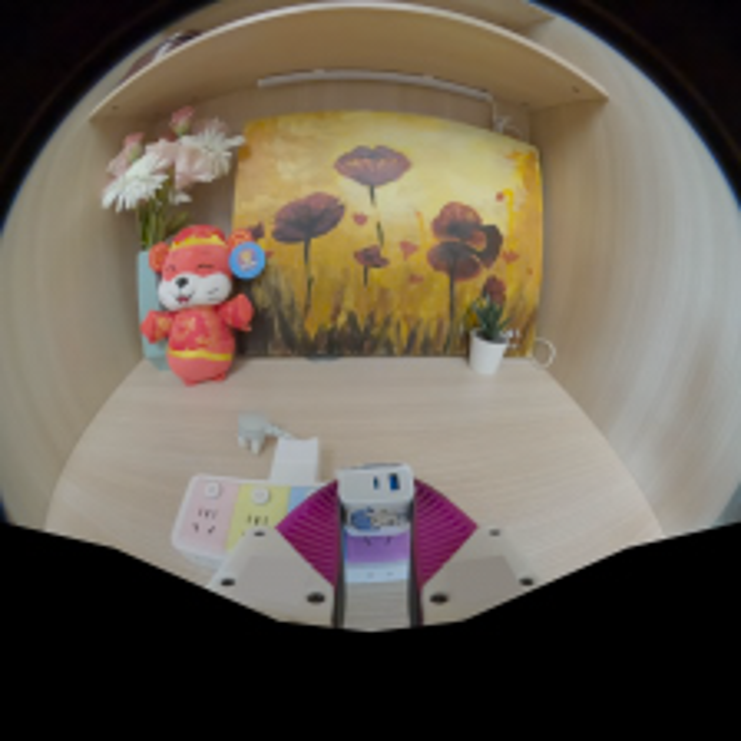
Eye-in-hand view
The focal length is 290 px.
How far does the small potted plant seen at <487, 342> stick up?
12.0 cm.

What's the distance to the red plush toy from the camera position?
33.6 cm.

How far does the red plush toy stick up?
20.7 cm.

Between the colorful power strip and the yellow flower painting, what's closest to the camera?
The colorful power strip.

